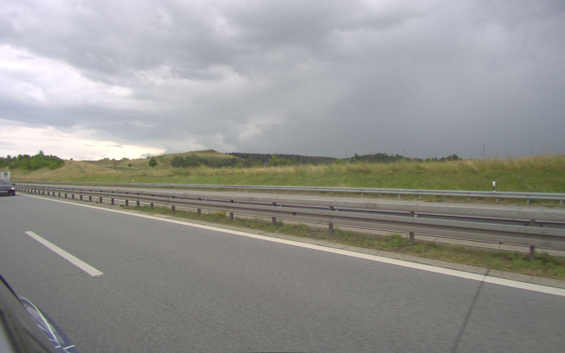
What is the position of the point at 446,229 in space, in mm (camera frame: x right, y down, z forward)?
(3238, 1001, 5655)

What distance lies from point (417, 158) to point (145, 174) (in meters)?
45.4

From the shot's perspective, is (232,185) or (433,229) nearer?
(433,229)

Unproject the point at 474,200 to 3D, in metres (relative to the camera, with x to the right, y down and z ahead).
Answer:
(11.59, 1.41, 17.33)

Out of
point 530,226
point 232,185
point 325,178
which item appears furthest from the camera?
point 232,185

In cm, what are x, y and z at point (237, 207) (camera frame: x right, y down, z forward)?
(-131, 102, 958)

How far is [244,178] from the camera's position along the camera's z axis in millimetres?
33998

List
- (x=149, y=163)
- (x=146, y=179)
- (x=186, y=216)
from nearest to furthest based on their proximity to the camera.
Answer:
(x=186, y=216)
(x=146, y=179)
(x=149, y=163)

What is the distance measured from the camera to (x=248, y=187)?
2960cm

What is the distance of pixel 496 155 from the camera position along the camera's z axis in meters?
19.9

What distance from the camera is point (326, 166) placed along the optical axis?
28.0m

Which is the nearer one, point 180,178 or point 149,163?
point 180,178

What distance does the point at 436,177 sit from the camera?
68.7 feet

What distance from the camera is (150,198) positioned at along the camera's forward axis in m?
13.5

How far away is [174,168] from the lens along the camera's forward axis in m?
46.8

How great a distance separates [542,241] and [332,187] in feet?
60.4

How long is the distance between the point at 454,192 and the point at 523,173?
447 centimetres

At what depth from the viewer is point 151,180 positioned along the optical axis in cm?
4772

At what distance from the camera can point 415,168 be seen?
22614 millimetres

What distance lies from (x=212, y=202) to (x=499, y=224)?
8156mm

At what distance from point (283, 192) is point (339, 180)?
5227 mm

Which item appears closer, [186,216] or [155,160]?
[186,216]

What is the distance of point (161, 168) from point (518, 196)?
1844 inches
